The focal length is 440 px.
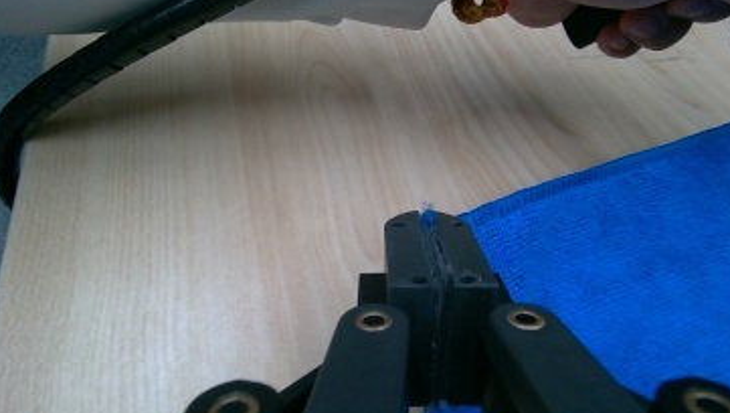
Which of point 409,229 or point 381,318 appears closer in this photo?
point 381,318

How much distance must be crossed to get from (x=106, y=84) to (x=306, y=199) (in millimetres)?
115

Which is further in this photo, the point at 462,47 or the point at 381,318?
the point at 462,47

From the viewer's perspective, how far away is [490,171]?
8.21 inches

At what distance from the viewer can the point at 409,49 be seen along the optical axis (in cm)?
26.1

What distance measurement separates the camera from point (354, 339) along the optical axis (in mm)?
65

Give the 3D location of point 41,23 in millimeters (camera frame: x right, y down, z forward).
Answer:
(-115, -65, 163)

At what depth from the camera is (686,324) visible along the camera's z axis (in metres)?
0.165

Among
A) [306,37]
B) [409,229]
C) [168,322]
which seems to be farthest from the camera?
[306,37]

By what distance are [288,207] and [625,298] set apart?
0.141 meters

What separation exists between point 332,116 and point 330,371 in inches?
6.82

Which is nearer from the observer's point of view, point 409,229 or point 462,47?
point 409,229

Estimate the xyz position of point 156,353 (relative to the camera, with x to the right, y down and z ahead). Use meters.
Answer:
(-0.066, 0.047, 0.143)

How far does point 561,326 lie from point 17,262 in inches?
6.88

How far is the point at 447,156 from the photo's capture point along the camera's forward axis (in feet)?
0.692

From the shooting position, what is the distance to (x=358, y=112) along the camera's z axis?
0.730 ft

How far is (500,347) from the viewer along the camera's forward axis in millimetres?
65

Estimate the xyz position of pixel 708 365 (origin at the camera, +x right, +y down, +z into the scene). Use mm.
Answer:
(131, 61, 158)

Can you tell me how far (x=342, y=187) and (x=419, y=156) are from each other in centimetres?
4.2

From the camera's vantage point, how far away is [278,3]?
0.169m

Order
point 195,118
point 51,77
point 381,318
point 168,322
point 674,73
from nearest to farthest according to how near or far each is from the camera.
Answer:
1. point 381,318
2. point 168,322
3. point 51,77
4. point 195,118
5. point 674,73

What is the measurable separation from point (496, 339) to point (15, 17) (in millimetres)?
190

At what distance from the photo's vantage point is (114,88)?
213 millimetres
